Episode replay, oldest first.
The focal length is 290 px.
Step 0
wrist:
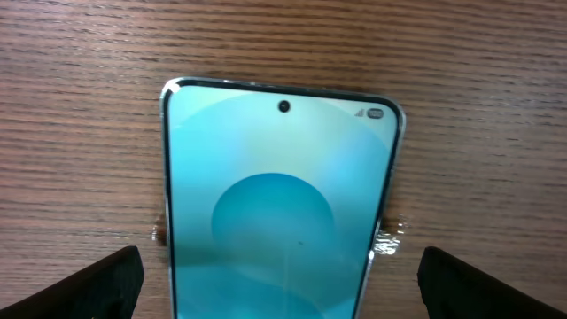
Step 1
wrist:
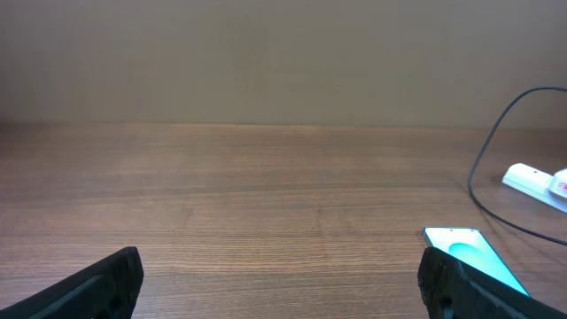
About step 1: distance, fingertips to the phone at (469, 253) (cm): 31.6
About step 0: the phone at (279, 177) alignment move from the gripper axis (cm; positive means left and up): 0.1, 2.8
